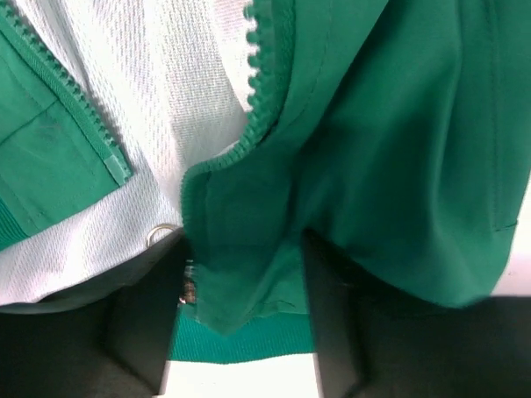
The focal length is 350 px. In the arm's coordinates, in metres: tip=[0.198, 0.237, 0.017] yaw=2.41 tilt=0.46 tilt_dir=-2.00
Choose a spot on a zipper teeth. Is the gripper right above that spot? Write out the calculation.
Zipper teeth: at (42, 60)
Where the gripper would land: (244, 237)
Error right in the picture ≈ -0.075 m
Error up in the picture ≈ 0.072 m
Picture right, in the arm's axes = (cos(yaw), sin(yaw)) = (cos(2.41), sin(2.41)) = (-0.744, 0.668)
Picture up, in the arm's axes = (-sin(yaw), cos(yaw)) = (-0.668, -0.744)
Move = error right × picture right + error up × picture up = -0.075 × (-0.744, 0.668) + 0.072 × (-0.668, -0.744) = (0.008, -0.104) m
Goal = tip + move = (0.198, 0.237) + (0.008, -0.104) = (0.206, 0.133) m
Distance to move = √(0.008² + (-0.104)²) = 0.104 m
Lined up (within 0.02 m)? 0.104 ≥ 0.02, so no
